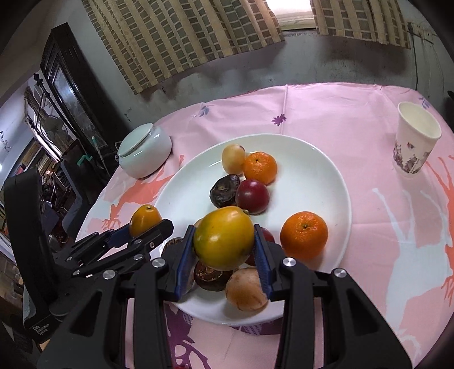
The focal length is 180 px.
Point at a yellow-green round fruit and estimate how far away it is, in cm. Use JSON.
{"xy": [224, 235], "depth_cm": 9.5}
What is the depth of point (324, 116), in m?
0.260
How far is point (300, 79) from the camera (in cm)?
68.6
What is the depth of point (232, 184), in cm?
22.2
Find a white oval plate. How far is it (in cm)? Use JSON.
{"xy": [308, 182], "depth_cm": 20.0}
